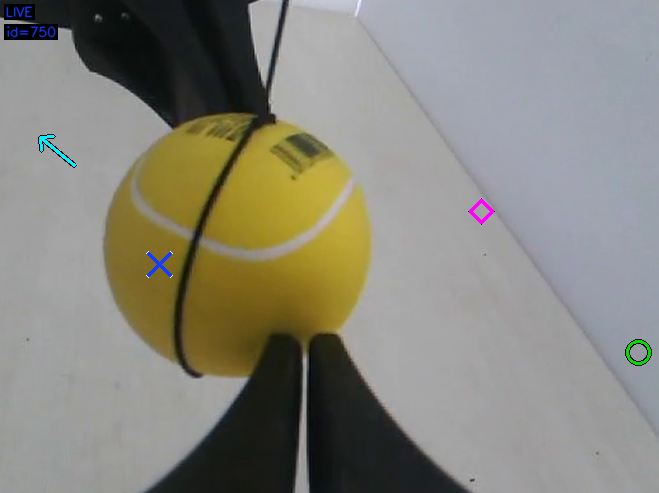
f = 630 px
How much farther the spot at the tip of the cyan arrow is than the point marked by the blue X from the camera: 36.0 centimetres.
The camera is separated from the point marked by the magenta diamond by 54.5 centimetres.
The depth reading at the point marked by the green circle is 41.1 centimetres.
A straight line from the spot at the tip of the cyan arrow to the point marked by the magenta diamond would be 36.4 centimetres long.
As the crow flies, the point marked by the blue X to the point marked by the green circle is 37.9 centimetres.
